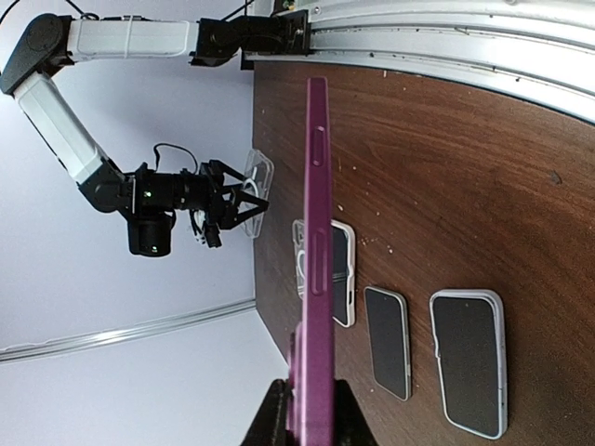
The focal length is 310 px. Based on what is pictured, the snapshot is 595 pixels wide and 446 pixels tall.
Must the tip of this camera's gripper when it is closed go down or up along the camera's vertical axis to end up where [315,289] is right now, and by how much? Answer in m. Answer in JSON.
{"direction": "up", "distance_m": 0.039}

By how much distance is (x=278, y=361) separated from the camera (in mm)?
819

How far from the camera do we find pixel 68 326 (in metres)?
0.74

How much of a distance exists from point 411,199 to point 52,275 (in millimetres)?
875

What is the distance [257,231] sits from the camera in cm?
76.5

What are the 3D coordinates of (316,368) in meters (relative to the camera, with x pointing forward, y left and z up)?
(0.067, -0.002, -0.031)

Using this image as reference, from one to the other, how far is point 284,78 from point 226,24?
0.467 ft

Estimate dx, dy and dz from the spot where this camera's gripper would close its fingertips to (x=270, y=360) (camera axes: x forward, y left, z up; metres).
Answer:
(0.732, 0.102, -0.305)

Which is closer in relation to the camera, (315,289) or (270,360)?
(315,289)

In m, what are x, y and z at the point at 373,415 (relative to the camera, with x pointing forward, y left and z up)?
(0.425, -0.105, -0.287)

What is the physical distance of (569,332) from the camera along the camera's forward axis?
6.34 inches

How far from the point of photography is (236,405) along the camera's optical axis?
2.270ft

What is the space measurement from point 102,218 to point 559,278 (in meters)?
0.84

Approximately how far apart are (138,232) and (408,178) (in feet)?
1.24

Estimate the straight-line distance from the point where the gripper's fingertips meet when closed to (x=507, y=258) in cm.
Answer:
19.5

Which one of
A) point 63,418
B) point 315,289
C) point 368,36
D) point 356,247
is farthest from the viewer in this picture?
point 63,418

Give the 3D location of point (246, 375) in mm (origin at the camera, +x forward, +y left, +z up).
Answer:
(772, 159, -385)

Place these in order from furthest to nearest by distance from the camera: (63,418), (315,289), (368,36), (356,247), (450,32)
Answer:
1. (63,418)
2. (356,247)
3. (368,36)
4. (450,32)
5. (315,289)

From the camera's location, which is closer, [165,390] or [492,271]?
[492,271]

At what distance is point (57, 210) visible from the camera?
1.919 feet

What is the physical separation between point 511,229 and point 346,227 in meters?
0.22

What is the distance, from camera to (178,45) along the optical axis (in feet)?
1.20

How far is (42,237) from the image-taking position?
1.938 feet

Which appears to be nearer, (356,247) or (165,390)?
(356,247)

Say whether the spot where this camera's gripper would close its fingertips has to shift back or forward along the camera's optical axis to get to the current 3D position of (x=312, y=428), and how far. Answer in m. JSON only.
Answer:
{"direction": "back", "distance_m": 0.032}

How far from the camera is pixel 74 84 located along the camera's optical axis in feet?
1.59
